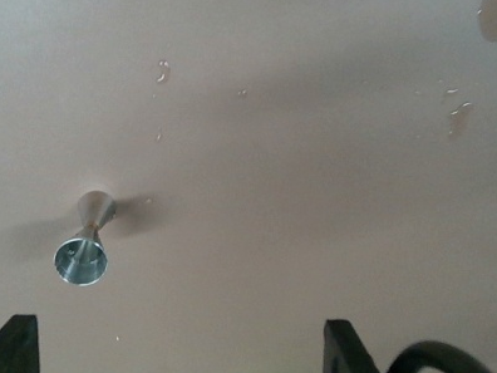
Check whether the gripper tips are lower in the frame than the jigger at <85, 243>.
yes

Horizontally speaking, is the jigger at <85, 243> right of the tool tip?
no

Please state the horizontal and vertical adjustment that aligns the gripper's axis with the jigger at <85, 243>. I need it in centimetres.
left by 10.8 centimeters, down by 4.2 centimeters

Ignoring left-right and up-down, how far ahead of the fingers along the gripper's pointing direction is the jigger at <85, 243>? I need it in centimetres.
28.9 centimeters

